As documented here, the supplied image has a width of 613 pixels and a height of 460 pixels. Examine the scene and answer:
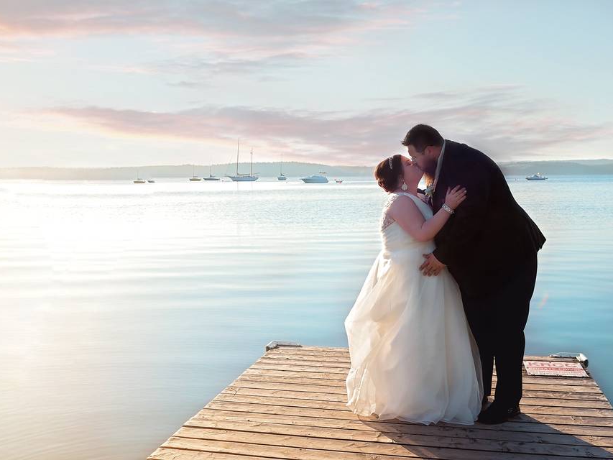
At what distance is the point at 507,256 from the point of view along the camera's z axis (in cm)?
471

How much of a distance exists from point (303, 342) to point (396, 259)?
4920mm

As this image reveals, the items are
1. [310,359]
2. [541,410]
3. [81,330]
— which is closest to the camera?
[541,410]

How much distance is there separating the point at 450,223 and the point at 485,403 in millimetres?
1417

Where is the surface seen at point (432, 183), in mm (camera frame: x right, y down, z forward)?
(889, -328, 4773)

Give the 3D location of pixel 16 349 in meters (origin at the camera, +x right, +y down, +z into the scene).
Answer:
(-4.09, 1.69, 9.43)

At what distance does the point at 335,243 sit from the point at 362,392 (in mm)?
17544

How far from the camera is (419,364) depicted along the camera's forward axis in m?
4.74

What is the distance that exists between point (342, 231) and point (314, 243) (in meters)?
4.54

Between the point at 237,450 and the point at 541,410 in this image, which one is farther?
the point at 541,410

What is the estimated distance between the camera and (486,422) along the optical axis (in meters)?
4.69

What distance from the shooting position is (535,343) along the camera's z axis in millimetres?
9799

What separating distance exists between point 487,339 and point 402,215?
1086 mm

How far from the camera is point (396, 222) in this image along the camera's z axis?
191 inches

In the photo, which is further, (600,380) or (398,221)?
(600,380)

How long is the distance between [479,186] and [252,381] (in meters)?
2.55

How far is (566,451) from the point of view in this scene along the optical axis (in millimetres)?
4172

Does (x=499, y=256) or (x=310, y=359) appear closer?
(x=499, y=256)

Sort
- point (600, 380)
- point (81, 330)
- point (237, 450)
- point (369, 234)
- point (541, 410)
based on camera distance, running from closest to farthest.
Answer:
point (237, 450)
point (541, 410)
point (600, 380)
point (81, 330)
point (369, 234)

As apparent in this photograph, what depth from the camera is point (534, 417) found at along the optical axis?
189 inches

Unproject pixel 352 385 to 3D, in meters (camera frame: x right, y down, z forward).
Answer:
(0.34, 1.16, 5.01)

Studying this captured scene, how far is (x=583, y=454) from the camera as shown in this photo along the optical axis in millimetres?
4118

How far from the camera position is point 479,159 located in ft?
15.1
